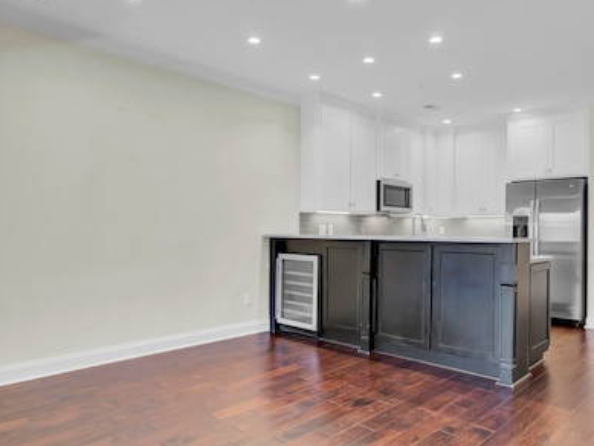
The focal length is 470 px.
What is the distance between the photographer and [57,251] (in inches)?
148

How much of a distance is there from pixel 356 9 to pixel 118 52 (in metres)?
2.09

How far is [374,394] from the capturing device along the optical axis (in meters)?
3.09

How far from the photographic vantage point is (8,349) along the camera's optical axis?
3.52 metres

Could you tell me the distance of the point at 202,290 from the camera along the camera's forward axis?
4.61 metres

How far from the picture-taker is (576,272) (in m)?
5.19

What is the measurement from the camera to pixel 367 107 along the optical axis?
5.87m

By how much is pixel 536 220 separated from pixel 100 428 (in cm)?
513

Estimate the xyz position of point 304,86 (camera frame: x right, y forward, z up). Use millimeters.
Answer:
(102, 5078, 1466)

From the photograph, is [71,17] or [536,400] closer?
[536,400]

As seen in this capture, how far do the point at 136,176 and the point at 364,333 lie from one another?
245 cm

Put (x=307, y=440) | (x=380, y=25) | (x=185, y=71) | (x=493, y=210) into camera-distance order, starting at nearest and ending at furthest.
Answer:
(x=307, y=440), (x=380, y=25), (x=185, y=71), (x=493, y=210)

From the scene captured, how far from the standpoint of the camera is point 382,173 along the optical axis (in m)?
6.19

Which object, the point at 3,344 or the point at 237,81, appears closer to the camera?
the point at 3,344

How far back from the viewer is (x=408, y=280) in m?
3.92

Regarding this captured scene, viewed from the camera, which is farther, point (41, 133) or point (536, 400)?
point (41, 133)

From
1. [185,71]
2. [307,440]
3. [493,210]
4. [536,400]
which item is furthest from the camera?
[493,210]

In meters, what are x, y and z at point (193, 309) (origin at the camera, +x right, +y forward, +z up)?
(-0.98, 4.55, -0.83)

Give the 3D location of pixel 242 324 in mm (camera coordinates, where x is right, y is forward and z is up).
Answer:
(-560, 4930, -1072)

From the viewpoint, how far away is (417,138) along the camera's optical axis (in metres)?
6.85

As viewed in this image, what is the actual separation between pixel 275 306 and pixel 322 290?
72 cm

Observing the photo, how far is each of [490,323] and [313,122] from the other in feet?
9.96

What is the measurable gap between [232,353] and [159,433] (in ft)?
5.33
